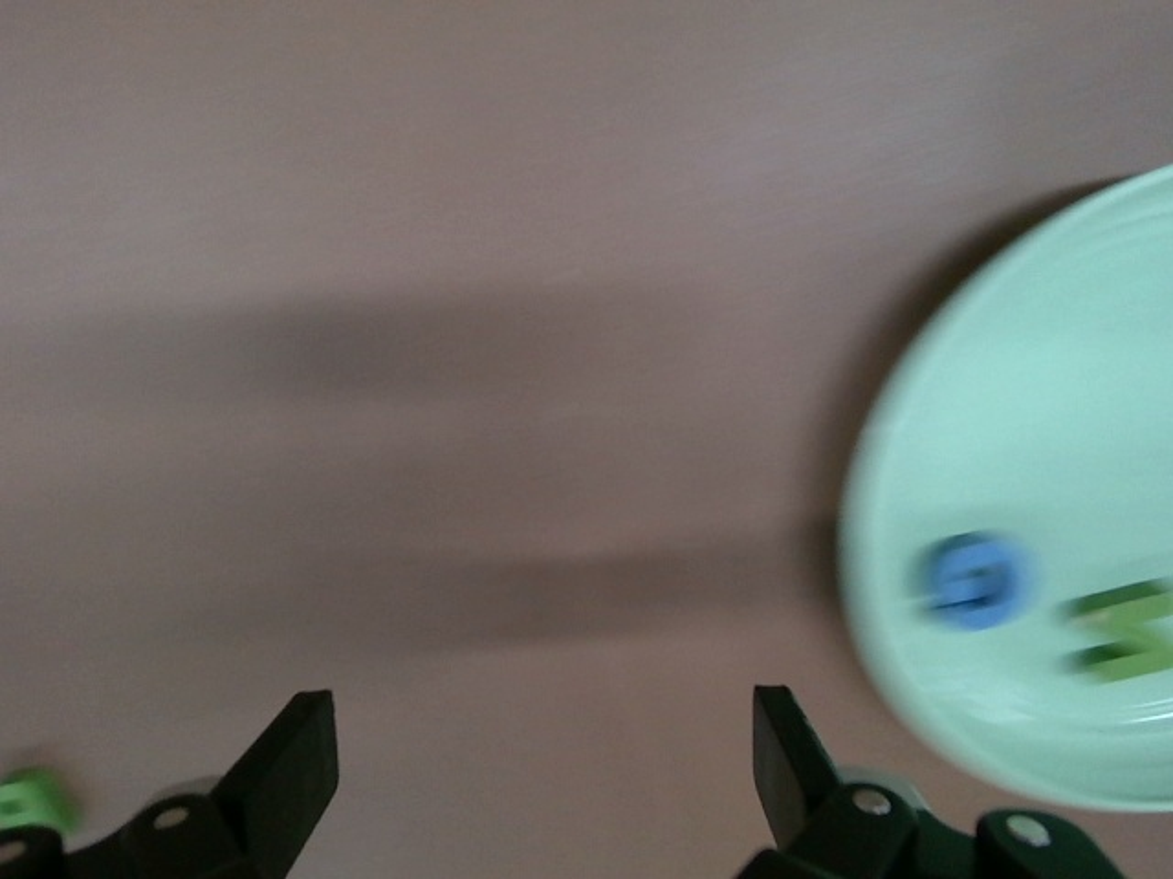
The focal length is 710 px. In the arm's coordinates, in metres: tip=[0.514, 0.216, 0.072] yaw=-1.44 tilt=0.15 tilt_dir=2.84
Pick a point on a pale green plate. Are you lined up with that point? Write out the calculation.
Pale green plate: at (1019, 429)
Where the gripper would land: (570, 563)
Gap right in the image: about 0.138 m
Gap up in the image: about 0.047 m
Image right, in the arm's axes = (cos(yaw), sin(yaw)) = (cos(-1.44), sin(-1.44)) = (0.130, -0.991)
Image up, in the arm's axes = (-sin(yaw), cos(yaw)) = (0.991, 0.130)
Move = gap right * image right + gap up * image up = 0.138 * (0.130, -0.991) + 0.047 * (0.991, 0.130) = (0.065, -0.131) m
Target = tip + move = (0.514, 0.216) + (0.065, -0.131) = (0.579, 0.085) m
Length of the move = sqrt(0.065^2 + (-0.131)^2) = 0.146 m
Lined up (within 0.02 m)? 0.146 >= 0.02, so no
